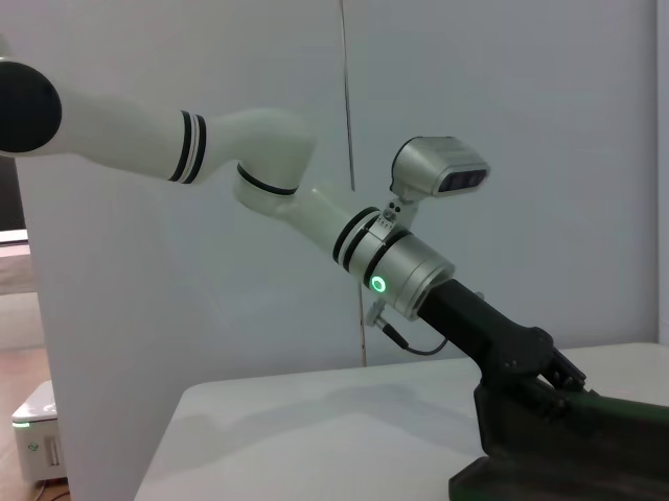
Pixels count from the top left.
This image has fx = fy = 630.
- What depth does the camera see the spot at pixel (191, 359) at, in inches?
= 30.5
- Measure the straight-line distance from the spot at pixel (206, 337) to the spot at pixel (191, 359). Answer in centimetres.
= 3.3
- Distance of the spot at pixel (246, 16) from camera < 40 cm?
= No
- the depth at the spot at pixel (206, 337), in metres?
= 0.770
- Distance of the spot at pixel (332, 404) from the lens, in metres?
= 0.671
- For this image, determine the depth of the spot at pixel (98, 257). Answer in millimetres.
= 743
